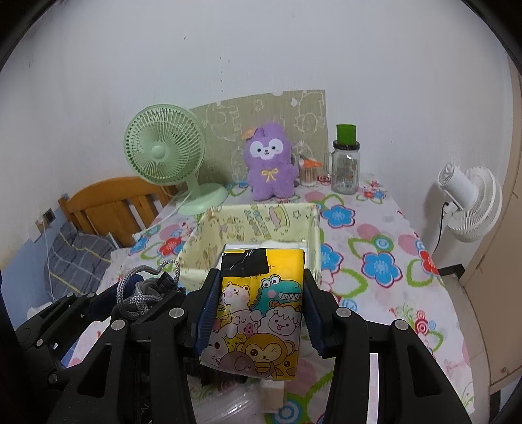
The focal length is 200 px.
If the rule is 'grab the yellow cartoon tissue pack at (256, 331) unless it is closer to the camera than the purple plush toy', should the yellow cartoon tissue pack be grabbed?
no
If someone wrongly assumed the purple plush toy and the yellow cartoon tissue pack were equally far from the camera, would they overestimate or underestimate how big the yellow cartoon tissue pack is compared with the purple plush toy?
overestimate
